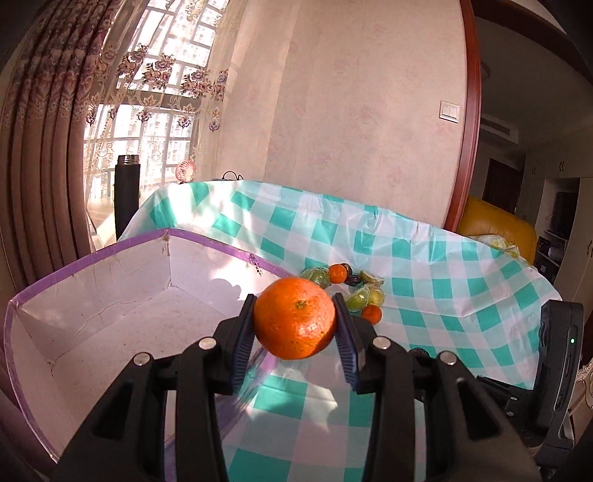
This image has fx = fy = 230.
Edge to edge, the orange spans 3.9cm.
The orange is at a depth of 9.4cm.
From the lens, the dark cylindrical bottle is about 40.1cm away.
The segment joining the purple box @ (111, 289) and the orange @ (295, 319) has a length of 32.2cm.
